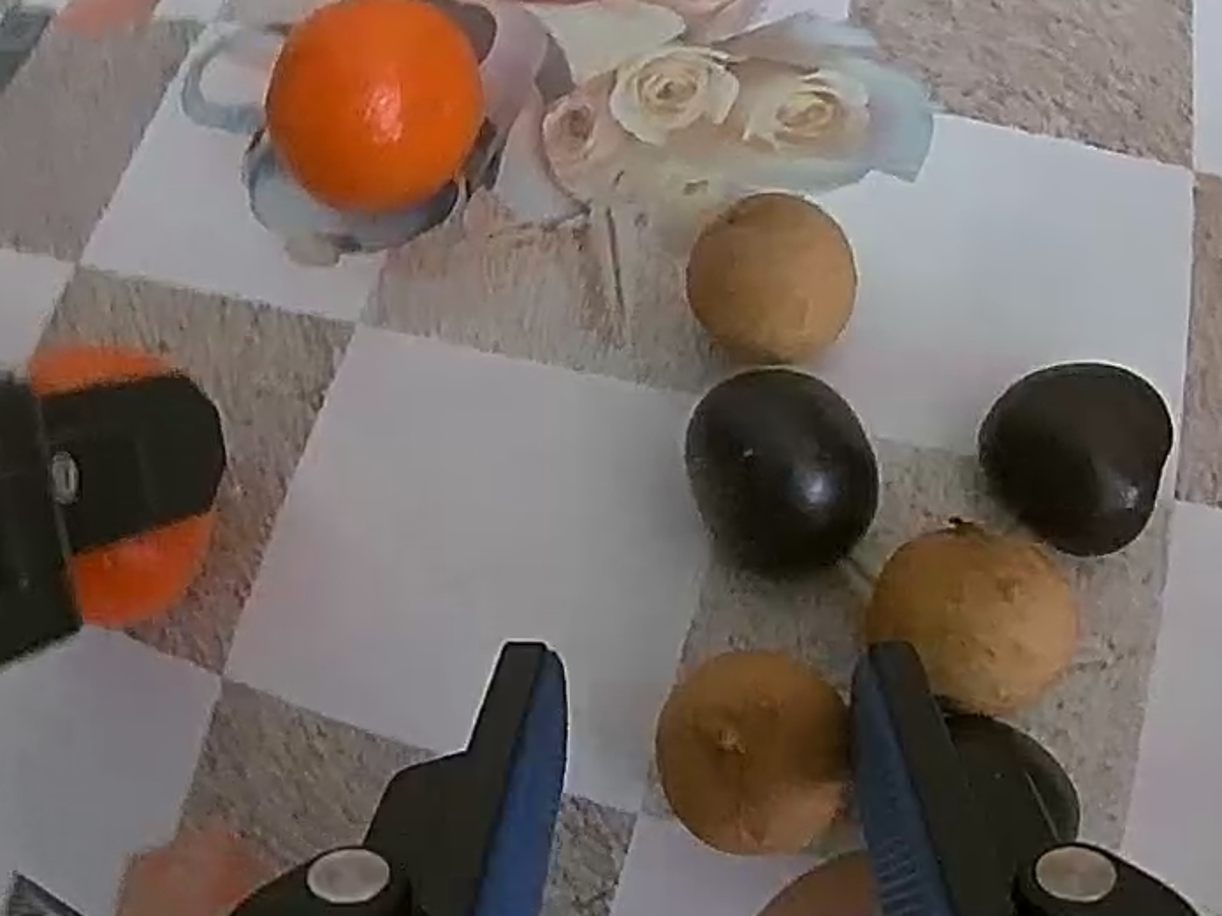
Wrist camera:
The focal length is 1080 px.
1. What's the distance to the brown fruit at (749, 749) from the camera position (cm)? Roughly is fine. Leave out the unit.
12
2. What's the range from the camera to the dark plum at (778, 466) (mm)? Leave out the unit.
133
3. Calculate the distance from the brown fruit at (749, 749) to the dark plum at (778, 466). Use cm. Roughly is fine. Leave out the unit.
3
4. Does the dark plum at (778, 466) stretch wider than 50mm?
No
